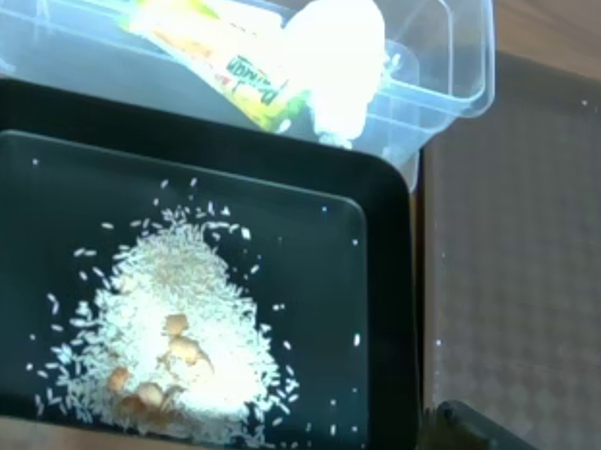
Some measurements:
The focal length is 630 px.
The range from the camera to the spot at 171,29 is 32.0 cm.
Measured from the camera, the spot at 387,340 is 37.9 cm away.
Depth comparison of the spot at 588,138 and the spot at 408,168: the farther is the spot at 588,138.
In this image, the depth of the spot at 314,151 is roughly 39.5 cm.
distance from the spot at 171,29 to the spot at 501,192 is roughly 27.1 cm
In camera coordinates, the spot at 501,192 has a depth of 47.5 cm.
